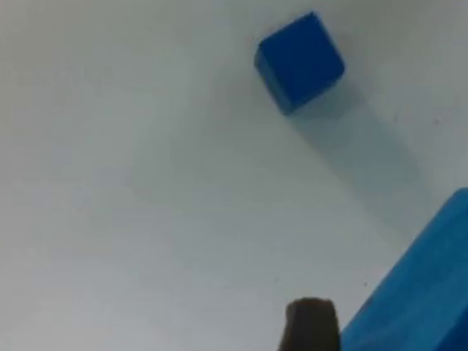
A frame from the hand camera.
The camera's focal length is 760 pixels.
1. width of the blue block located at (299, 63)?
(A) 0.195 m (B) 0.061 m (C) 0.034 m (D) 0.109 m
(C)
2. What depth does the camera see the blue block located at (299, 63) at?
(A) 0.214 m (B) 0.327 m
(B)
